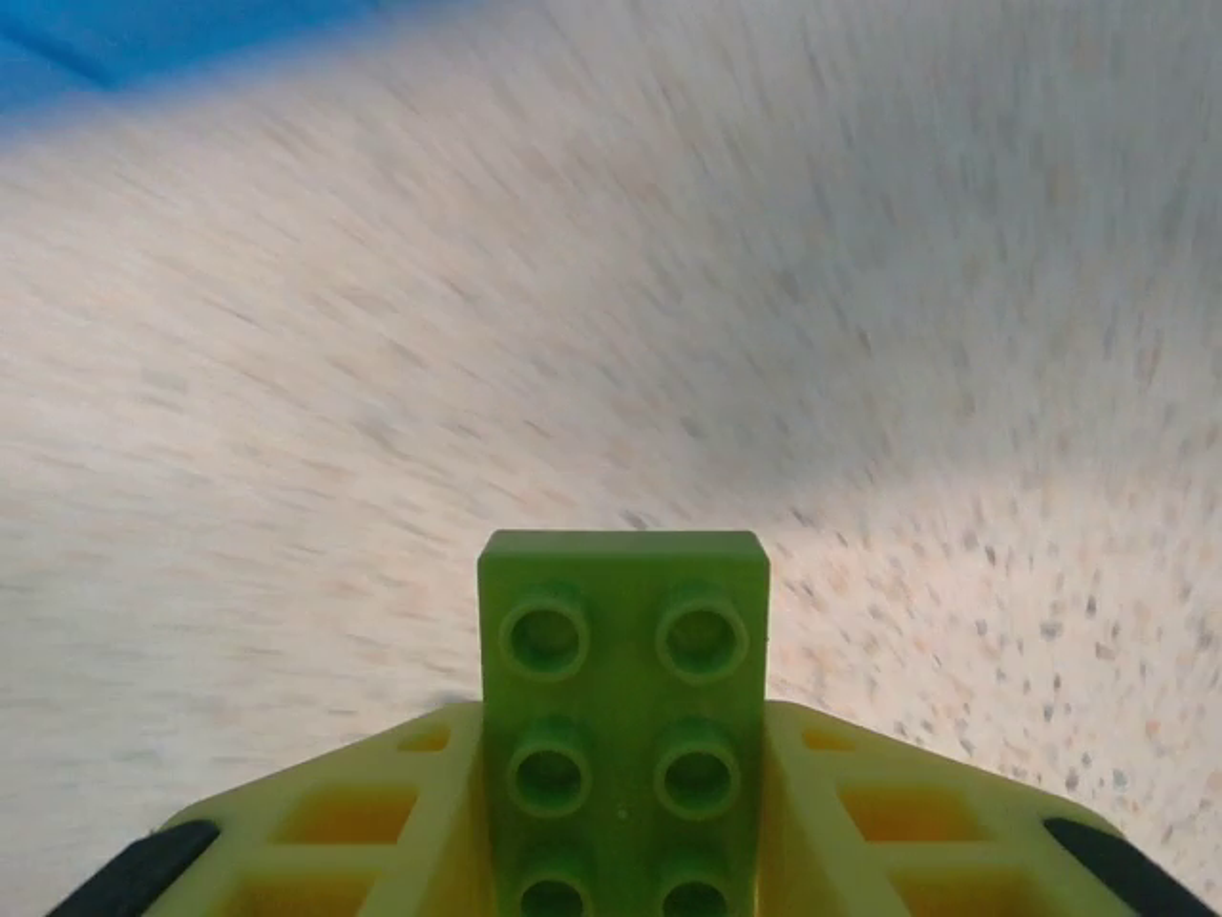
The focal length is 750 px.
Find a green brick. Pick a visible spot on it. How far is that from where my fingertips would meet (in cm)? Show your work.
Where the fingertips would meet: pixel (624, 744), depth ≈ 9.3 cm
Green brick: pixel (625, 639), depth ≈ 8.6 cm
Forward = object depth − fingertip depth = 8.6 − 9.3 = -0.7 cm
Right of the fingertips ≈ 0.0 cm
Down from the fingertips ≈ -1.5 cm
Straight-line distance = √(forward² + right² + down²) = √((-0.7)² + 0.0² + (-1.5)²) = 1.7 cm
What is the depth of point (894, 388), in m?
0.173
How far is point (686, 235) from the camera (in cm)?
18.1
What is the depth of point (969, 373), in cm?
17.1
